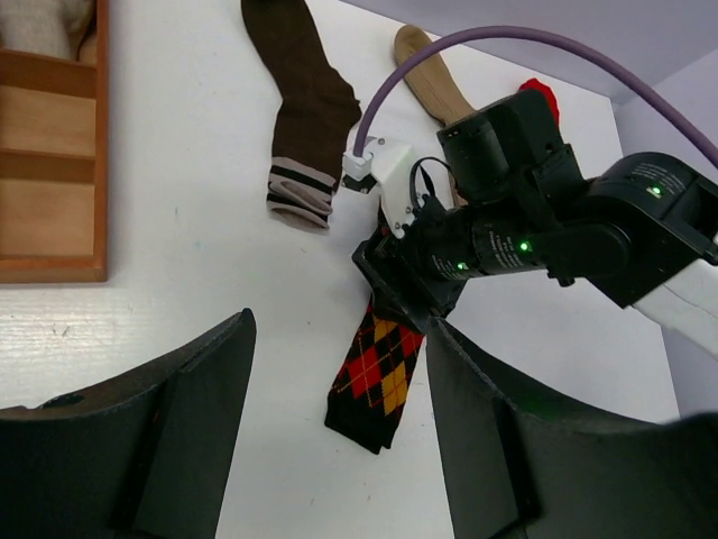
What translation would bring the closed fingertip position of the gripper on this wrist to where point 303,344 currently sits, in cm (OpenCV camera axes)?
(-4.7, 5.3, 28.5)

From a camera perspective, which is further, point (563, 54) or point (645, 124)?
point (645, 124)

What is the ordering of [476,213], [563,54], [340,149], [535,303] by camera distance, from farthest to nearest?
[563,54] → [535,303] → [340,149] → [476,213]

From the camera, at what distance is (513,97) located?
26.7 centimetres

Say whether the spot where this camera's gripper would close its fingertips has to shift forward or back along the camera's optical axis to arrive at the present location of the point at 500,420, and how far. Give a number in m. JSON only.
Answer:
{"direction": "back", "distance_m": 0.076}

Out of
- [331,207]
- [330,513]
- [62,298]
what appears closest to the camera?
[62,298]

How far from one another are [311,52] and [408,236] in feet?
0.95

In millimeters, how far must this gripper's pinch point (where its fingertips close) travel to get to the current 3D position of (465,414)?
61

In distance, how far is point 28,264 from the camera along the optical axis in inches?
12.30

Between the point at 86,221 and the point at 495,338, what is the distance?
45.6 cm

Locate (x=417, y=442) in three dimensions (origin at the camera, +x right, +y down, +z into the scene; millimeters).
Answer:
(64, 181, 464)

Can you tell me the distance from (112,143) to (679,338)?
84.2 centimetres

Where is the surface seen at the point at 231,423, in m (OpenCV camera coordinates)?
(-0.036, 0.043, 0.125)

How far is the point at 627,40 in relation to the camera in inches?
26.18

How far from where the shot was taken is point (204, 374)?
0.335ft

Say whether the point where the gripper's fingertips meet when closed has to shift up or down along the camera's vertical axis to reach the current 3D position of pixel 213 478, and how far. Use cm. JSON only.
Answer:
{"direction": "down", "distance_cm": 3.4}

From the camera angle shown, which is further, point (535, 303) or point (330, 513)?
point (535, 303)

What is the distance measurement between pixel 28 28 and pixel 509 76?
2.012 feet

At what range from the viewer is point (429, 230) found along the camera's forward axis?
361 mm

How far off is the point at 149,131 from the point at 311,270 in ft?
0.67

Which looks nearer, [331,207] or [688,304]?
[688,304]

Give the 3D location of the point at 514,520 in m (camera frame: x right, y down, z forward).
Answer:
(0.025, 0.040, 0.070)

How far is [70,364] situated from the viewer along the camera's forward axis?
346mm

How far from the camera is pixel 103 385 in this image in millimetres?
86

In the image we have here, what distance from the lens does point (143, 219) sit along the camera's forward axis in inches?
15.57

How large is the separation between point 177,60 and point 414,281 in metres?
0.33

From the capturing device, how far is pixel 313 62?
20.05 inches
